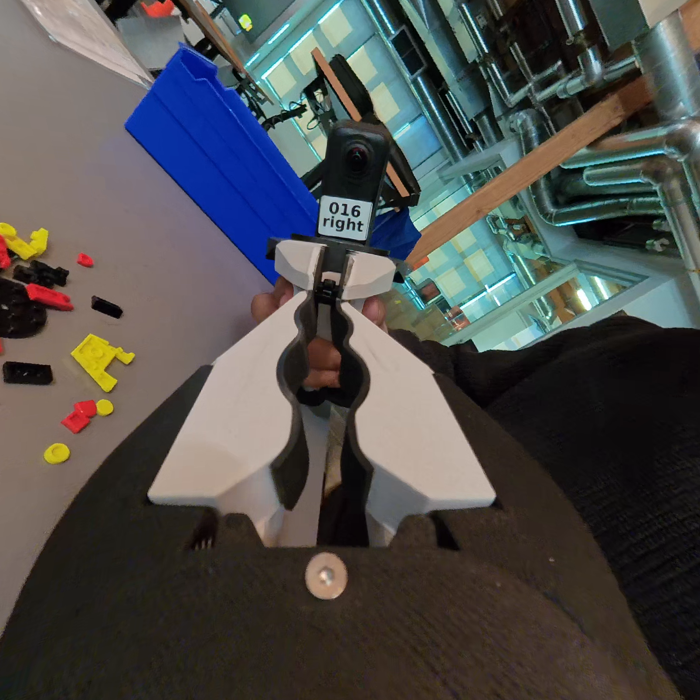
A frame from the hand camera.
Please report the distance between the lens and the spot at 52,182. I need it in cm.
about 21.8 cm
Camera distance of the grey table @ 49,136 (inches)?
about 9.5 in
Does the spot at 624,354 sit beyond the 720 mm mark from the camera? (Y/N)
N
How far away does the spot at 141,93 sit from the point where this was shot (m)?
about 0.457 m
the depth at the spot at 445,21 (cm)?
about 416.8 cm
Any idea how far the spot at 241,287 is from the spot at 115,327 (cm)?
about 19.7 cm
